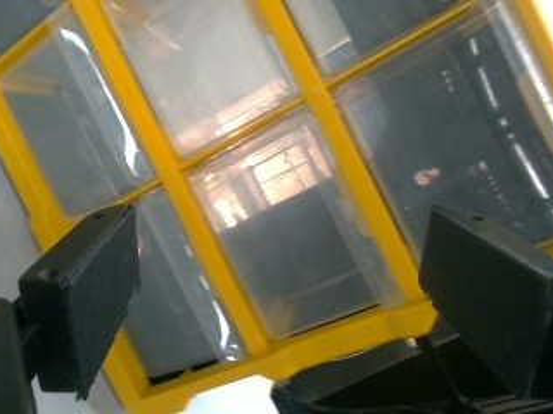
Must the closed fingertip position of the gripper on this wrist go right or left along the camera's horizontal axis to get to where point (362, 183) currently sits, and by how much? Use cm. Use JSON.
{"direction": "right", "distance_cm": 4.4}

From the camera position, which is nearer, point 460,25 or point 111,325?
point 111,325

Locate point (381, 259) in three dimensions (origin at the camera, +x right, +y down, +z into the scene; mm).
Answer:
(54, 27, 200)

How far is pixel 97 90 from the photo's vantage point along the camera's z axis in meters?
0.214

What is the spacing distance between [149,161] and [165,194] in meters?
0.022

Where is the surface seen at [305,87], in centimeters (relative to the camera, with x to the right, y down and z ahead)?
(1.4, -6.2, 19.5)

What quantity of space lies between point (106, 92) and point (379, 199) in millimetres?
167

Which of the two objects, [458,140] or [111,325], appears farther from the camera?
[458,140]

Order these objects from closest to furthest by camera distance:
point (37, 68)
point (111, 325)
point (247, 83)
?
1. point (111, 325)
2. point (247, 83)
3. point (37, 68)

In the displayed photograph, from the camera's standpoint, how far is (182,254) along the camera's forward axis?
22.1cm

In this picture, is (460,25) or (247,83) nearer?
(460,25)

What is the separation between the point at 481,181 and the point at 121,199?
0.200 metres

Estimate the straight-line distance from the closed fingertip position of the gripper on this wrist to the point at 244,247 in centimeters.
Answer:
11.1

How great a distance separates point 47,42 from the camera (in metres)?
0.225

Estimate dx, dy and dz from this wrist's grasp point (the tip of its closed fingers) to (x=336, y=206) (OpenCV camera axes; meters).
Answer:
(0.032, -0.007, 0.091)

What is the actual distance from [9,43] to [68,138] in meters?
0.074

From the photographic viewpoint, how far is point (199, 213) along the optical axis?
0.716ft

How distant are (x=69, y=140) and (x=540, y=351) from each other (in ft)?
0.836

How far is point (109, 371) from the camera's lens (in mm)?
242

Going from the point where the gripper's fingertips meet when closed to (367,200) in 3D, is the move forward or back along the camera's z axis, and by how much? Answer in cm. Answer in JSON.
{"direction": "forward", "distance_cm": 8.4}

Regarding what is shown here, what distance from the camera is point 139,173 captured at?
0.218 meters

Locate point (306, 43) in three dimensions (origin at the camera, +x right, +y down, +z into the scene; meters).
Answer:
(0.015, -0.086, 0.198)

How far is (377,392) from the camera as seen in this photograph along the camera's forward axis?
1.440m

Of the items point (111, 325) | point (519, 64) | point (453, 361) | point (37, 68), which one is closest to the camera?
point (111, 325)

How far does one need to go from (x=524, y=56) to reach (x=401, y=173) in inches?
2.74

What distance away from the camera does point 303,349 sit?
21.5 centimetres

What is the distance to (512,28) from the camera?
6.64 inches
